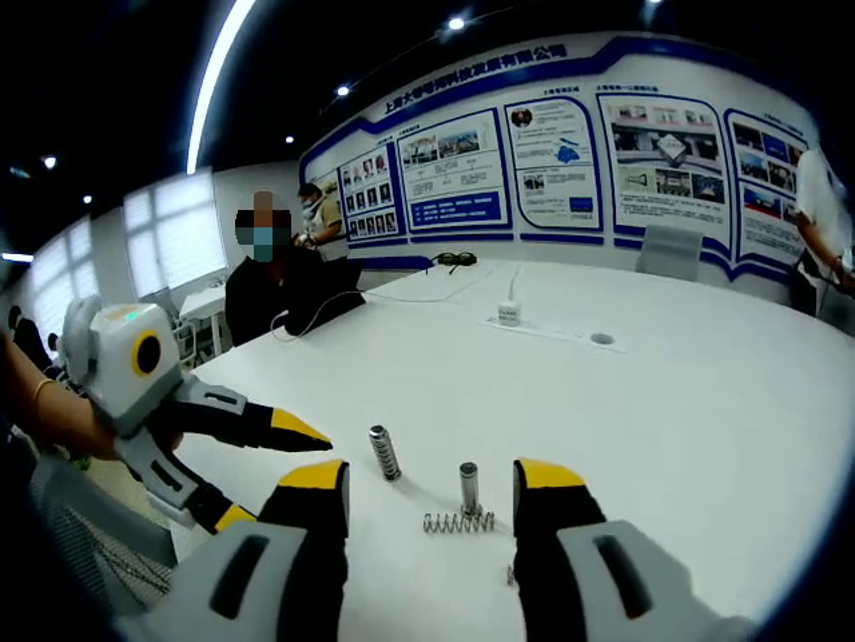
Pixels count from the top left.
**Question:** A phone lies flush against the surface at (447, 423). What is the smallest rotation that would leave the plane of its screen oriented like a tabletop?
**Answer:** Approximately 0 deg

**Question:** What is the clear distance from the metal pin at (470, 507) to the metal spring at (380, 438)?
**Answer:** Approximately 6.7 cm

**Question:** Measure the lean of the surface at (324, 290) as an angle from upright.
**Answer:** Approximately 27 deg

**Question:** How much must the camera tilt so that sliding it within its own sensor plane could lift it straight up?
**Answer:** Approximately 21 deg

